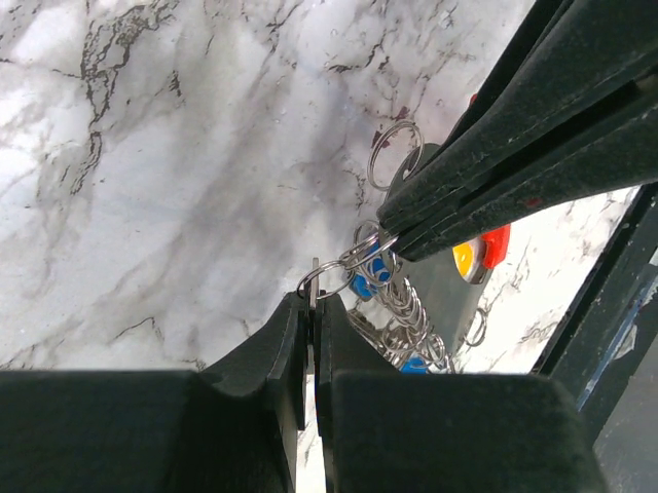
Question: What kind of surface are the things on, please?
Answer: A white and grey marble-patterned surface

Question: The point at [396, 308] and the point at [547, 224]: distance? Tell me briefly.
Answer: About 13.3 cm, straight-line.

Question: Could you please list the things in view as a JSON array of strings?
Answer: ["black gripper jaws", "linked metal rings", "grey object with red, yellow and blue parts", "marble-patterned surface"]

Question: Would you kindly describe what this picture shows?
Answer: Black gripper jaws are at a set of linked silver metal rings, with a grey object that has colourful parts lying nearby.

Question: Distance of the point at [395, 357] relative to the point at [489, 264]? Answer in a sentence.
Answer: It comes to 7.7 cm.

